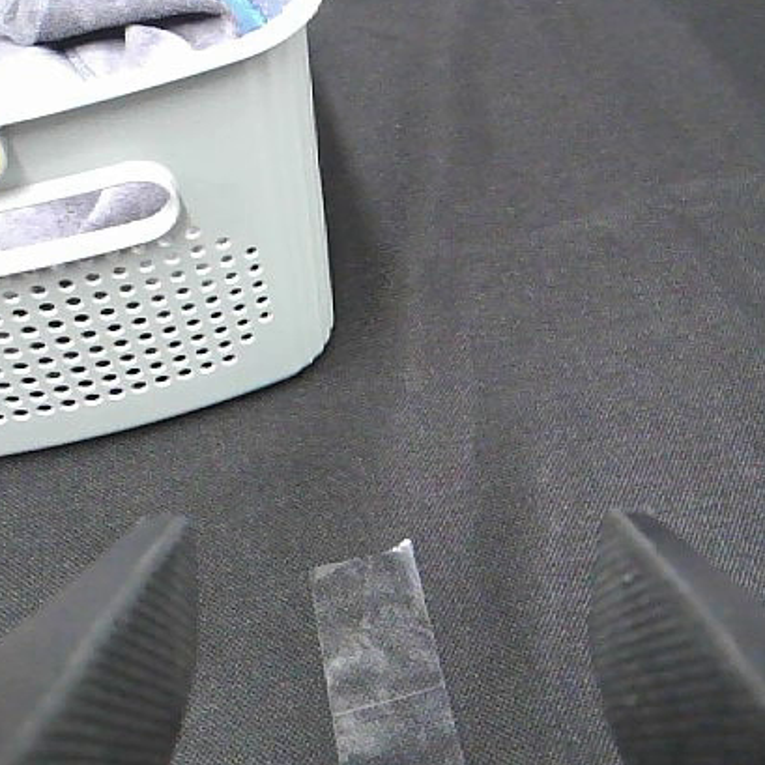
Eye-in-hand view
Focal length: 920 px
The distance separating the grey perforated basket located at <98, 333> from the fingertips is 282 mm.
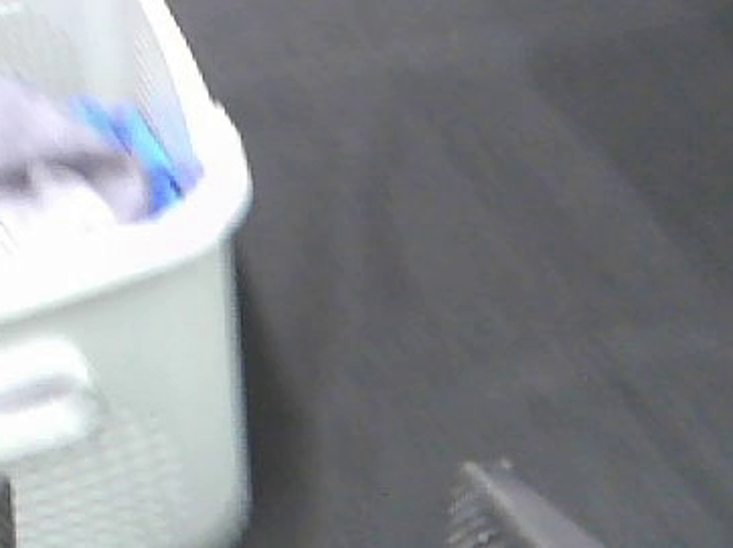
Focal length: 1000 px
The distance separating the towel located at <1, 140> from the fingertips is 436 mm.
